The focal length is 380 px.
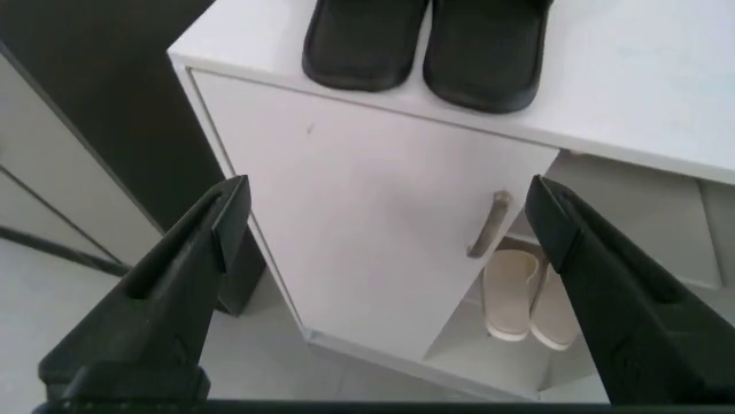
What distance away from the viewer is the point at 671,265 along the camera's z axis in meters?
0.47

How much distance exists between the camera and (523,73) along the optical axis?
0.25m

